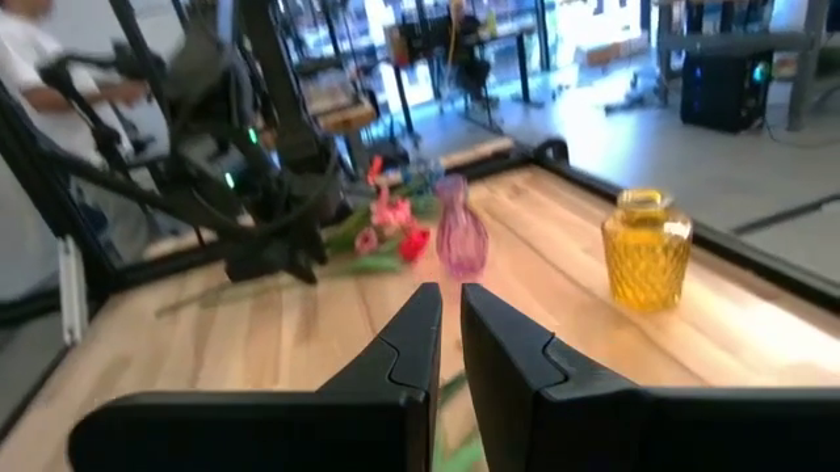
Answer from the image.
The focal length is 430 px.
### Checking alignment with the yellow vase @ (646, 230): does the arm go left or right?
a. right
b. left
a. right

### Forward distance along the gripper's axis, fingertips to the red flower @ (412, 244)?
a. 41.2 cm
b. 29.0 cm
a. 41.2 cm

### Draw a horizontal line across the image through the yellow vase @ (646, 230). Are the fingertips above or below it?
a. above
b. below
b. below

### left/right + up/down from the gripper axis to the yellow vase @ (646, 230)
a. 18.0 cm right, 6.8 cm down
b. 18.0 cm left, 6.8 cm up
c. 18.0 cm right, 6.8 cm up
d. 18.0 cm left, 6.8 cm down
a. 18.0 cm right, 6.8 cm down

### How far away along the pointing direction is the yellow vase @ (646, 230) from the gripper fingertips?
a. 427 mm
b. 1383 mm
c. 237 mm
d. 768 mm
c. 237 mm

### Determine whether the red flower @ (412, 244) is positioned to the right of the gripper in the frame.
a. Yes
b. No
b. No

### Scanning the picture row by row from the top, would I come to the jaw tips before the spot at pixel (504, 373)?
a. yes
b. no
a. yes

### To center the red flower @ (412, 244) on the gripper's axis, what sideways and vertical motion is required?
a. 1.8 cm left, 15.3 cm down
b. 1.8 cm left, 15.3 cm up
a. 1.8 cm left, 15.3 cm down

